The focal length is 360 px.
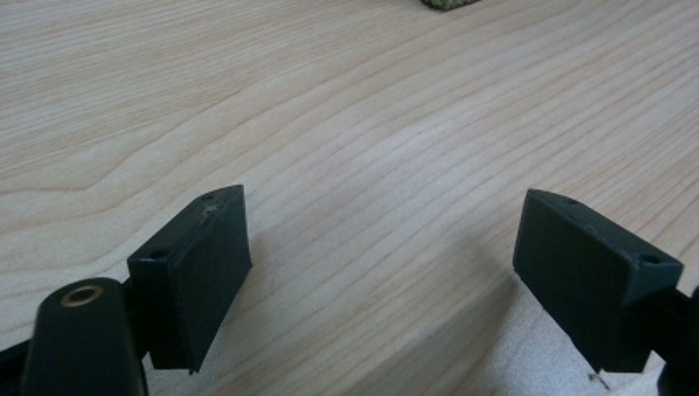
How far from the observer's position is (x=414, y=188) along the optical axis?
11.7cm

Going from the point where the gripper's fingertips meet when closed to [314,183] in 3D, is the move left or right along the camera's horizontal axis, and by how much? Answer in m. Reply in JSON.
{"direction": "left", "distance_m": 0.021}

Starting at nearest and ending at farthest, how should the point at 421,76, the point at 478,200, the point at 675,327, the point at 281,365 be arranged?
the point at 675,327
the point at 281,365
the point at 478,200
the point at 421,76

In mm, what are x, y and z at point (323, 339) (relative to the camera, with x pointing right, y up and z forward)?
(-7, -37, 94)

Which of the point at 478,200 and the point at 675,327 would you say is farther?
the point at 478,200

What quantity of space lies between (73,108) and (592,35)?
0.698 ft

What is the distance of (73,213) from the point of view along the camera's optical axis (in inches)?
4.19

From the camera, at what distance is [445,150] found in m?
0.12

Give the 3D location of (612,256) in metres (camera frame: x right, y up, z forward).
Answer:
(0.047, -0.010, 0.064)

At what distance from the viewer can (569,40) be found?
15.6 cm

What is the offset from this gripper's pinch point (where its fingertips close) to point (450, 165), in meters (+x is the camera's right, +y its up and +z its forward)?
(0.025, 0.019, 0.008)

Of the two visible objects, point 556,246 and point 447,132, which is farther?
point 447,132

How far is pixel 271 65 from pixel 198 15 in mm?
43

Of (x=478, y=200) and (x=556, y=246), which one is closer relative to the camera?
(x=556, y=246)

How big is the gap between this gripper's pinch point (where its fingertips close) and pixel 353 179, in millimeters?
17

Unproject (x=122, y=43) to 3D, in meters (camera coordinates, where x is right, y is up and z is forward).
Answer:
(-0.090, 0.061, 0.141)

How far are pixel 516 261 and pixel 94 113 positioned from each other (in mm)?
146

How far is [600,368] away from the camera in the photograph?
69mm

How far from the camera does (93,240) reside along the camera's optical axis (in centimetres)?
10.3

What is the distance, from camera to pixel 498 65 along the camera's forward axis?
146mm

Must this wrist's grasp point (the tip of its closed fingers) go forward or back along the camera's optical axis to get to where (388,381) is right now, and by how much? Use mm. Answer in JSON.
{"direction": "back", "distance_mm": 23}

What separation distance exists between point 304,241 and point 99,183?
6.7cm

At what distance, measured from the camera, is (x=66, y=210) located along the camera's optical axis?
10.7cm

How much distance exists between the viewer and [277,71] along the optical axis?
13.8cm

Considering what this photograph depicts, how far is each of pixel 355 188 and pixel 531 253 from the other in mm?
54

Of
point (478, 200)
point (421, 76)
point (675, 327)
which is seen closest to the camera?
point (675, 327)

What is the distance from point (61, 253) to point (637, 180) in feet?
0.60
